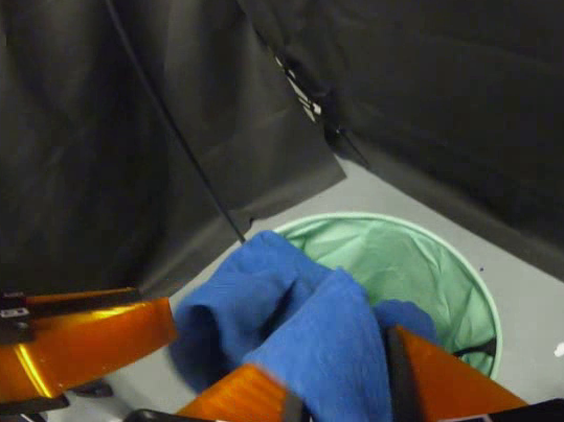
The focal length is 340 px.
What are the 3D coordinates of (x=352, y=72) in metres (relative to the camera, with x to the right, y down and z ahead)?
(0.169, -0.402, 0.771)

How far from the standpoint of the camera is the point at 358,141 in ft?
3.176

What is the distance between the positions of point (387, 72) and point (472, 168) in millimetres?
330

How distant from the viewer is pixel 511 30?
38.2 cm

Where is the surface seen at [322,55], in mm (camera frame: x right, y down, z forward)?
(96, -471, 801)

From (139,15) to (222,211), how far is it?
0.681 meters

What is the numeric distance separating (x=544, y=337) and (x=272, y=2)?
1.262 metres

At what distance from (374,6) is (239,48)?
0.407m

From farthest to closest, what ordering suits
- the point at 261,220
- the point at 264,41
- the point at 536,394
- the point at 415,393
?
1. the point at 261,220
2. the point at 264,41
3. the point at 536,394
4. the point at 415,393

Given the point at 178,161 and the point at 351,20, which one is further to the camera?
the point at 178,161

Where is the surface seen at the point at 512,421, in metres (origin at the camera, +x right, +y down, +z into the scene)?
(0.056, 0.065, 0.055)

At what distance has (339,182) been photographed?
1.023 metres

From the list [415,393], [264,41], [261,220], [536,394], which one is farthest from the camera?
[261,220]

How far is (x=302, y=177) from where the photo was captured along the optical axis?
1.001m

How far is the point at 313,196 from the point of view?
1.019 meters

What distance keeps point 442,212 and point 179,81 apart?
0.834 metres

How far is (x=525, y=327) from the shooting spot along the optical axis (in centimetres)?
63.1

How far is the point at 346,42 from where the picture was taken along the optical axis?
0.703 m

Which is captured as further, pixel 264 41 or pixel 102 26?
pixel 264 41

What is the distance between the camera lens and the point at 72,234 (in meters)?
0.844

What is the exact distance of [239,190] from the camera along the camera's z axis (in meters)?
0.989

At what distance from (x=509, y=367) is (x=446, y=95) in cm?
75.6

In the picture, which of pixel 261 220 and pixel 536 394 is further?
pixel 261 220
